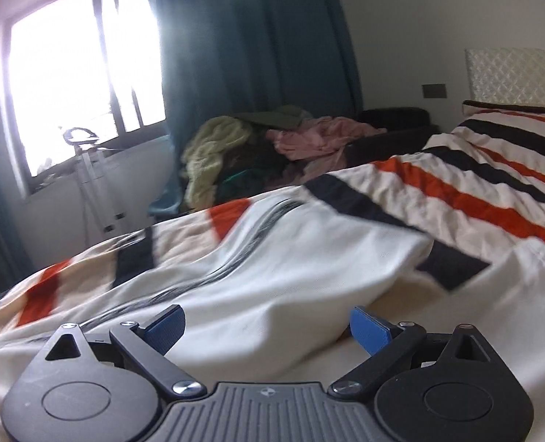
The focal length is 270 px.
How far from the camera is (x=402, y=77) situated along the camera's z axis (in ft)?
4.839

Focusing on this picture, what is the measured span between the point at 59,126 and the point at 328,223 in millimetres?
1472

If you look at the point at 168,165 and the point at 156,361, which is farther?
the point at 168,165

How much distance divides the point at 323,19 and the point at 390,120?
36.23 inches

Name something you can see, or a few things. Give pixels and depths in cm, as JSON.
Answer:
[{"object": "bed", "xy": [467, 193], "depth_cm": 46.3}, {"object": "white garment", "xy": [284, 266], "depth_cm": 30.4}, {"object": "teal curtain", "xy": [251, 50], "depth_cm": 148.2}]

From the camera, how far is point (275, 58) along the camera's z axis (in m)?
1.565

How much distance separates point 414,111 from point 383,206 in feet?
4.464

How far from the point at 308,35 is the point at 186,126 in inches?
42.70

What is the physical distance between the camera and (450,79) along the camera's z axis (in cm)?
114.5

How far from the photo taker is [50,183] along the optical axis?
1242mm

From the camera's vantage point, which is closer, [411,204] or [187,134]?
[411,204]

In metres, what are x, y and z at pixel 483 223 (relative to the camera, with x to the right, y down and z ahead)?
(0.349, -0.004, 0.353)

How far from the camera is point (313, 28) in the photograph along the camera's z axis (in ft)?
5.223

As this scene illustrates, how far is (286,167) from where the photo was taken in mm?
1284

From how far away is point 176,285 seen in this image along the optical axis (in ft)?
1.135

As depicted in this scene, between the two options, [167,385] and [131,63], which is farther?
[131,63]

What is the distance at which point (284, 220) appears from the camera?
0.359 m

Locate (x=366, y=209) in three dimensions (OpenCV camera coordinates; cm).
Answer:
(17.0, -2.2, 47.3)
